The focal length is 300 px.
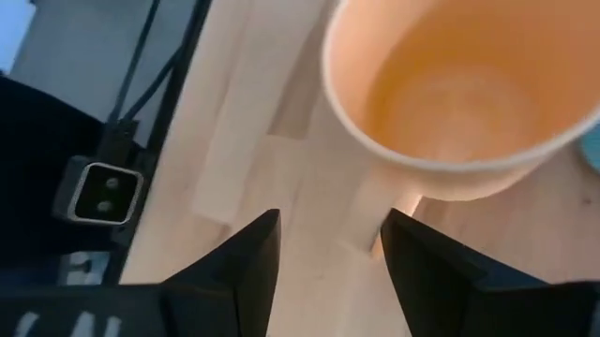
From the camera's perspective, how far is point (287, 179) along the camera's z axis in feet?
0.675

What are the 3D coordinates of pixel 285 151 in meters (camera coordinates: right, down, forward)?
(-0.014, -0.012, 0.212)

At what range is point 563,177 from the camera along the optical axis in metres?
0.145

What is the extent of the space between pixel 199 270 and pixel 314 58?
0.626 ft

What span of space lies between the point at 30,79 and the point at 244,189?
2989 millimetres

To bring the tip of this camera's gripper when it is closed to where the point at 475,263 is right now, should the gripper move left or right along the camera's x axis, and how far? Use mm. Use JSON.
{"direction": "right", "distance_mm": 26}

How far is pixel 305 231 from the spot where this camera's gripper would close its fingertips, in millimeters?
86

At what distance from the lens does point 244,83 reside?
9.57 inches

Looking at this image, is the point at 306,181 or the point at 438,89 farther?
the point at 306,181

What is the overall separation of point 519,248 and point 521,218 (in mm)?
15

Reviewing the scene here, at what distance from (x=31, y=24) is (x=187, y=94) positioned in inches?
129.55

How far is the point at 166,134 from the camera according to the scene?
0.868ft

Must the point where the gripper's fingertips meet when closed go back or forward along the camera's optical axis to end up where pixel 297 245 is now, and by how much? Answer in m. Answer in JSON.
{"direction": "forward", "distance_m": 0.082}

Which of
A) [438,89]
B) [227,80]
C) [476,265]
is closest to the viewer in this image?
[476,265]

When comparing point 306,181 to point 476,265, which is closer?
point 476,265

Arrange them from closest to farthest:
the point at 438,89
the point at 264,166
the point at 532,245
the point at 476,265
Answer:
the point at 476,265 < the point at 532,245 < the point at 438,89 < the point at 264,166

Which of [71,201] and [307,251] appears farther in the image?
[71,201]

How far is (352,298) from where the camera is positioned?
171mm

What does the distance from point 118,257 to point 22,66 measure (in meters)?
3.113

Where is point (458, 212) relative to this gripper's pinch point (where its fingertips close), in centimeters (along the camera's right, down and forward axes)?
(7.0, 0.5, 5.0)

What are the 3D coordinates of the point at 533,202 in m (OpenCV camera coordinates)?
(0.112, 0.017, 0.147)

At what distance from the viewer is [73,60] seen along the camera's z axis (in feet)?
6.856

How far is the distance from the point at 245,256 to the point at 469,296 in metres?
0.047

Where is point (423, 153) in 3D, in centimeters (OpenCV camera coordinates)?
(6.6, -0.8, 16.9)

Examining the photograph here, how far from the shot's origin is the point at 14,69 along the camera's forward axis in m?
2.429

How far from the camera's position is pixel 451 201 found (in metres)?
0.162

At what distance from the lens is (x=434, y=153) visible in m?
0.167
